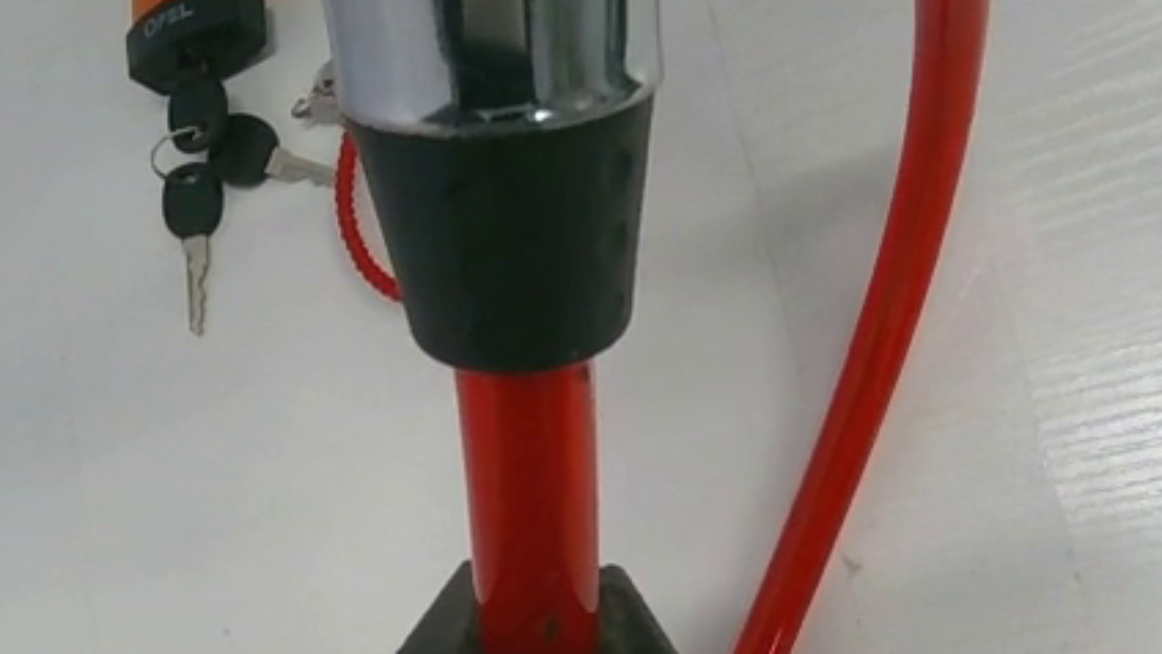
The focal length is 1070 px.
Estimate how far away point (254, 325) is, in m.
0.329
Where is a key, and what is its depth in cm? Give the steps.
Location: (190, 188)
Opposite edges: (193, 163), (193, 333)
Apparent size = 333 - 163 = 170 px
Real size ≈ 5.4 cm
Depth = focal length * real size / apparent size = 1070 * 5.4 / 170 = 34.0 cm
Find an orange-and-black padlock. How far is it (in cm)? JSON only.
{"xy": [204, 23], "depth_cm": 31.8}
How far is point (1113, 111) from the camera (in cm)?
22.7
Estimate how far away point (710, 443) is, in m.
0.261
